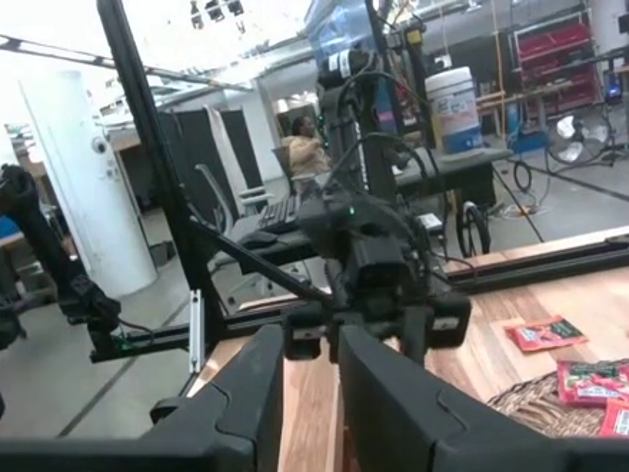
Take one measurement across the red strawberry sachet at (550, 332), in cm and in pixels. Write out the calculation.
Physical span: about 7.9 cm
Endpoints: (514, 341), (577, 327)
Apparent span = sqrt((577 - 514)^2 + (341 - 327)^2) = 65 px
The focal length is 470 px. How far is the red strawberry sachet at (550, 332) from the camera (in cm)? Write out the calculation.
Depth = focal length * physical span / apparent span = 470 * 7.9 / 65 = 57.1 cm
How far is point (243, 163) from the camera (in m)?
4.866
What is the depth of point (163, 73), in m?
4.792
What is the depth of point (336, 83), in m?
0.625
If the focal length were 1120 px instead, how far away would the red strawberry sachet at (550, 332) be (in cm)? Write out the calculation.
Depth = focal length * physical span / apparent span = 1120 * 7.9 / 65 = 136.1 cm
